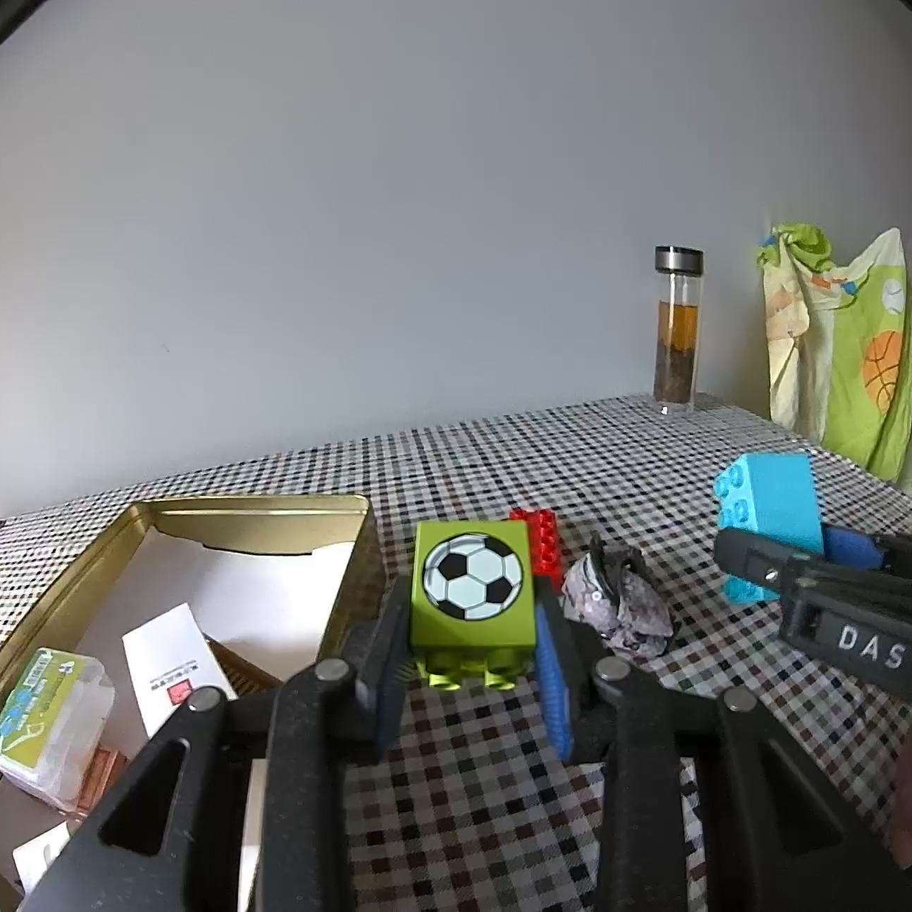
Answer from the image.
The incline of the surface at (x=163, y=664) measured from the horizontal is 3°.
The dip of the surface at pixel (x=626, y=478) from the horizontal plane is 0°.
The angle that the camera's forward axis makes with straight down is 66°.
